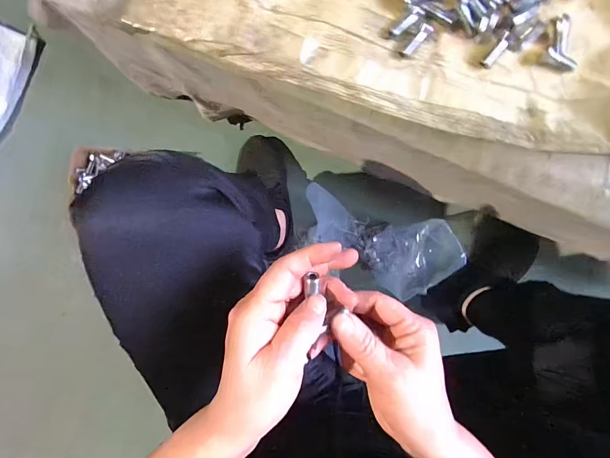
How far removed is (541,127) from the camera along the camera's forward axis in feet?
1.083

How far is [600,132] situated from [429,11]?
8.04 inches

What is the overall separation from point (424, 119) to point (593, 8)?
0.216 m

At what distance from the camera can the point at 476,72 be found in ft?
1.126

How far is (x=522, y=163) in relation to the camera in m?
0.358

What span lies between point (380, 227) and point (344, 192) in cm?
9.9

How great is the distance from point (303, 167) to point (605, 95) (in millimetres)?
449

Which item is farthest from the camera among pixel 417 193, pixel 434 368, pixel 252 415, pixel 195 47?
pixel 417 193

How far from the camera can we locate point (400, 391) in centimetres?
20.8

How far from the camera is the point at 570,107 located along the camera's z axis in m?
0.338

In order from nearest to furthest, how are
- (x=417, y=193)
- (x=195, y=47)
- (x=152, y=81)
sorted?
1. (x=195, y=47)
2. (x=152, y=81)
3. (x=417, y=193)

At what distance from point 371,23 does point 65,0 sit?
0.329m

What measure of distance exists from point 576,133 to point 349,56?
23.3 centimetres

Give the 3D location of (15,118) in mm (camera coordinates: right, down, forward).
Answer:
(-576, -219, 658)

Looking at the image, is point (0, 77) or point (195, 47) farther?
point (0, 77)

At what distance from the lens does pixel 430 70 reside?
340 mm

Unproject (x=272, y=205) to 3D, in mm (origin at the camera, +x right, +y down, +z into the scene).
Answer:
(-50, -37, 517)

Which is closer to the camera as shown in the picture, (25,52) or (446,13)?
(446,13)

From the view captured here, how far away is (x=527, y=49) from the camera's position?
35.1cm

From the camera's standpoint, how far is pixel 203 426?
0.207 meters

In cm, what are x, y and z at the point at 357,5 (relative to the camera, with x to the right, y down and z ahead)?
(5.3, -22.6, 33.5)

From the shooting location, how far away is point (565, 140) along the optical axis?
32.2 centimetres

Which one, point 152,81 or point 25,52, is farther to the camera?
point 25,52
